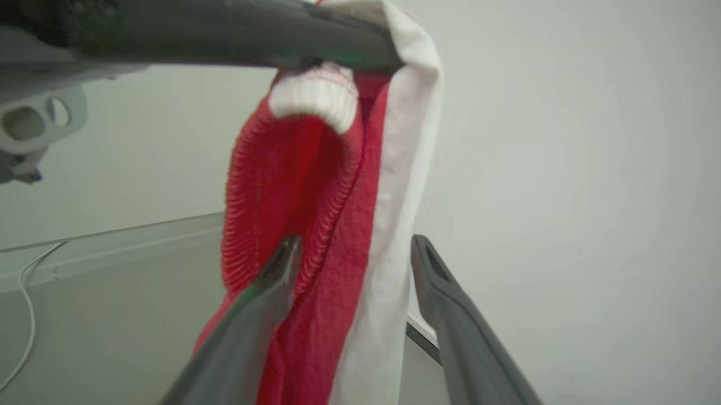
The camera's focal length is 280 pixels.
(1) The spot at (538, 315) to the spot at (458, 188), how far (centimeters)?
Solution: 24.7 centimeters
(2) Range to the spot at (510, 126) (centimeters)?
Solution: 42.1 centimeters
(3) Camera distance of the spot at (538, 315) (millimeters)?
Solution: 440 millimeters
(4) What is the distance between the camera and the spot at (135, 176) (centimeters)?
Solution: 51.8 centimeters
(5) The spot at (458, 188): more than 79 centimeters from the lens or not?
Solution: no
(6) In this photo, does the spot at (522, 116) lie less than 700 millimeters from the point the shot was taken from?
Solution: yes
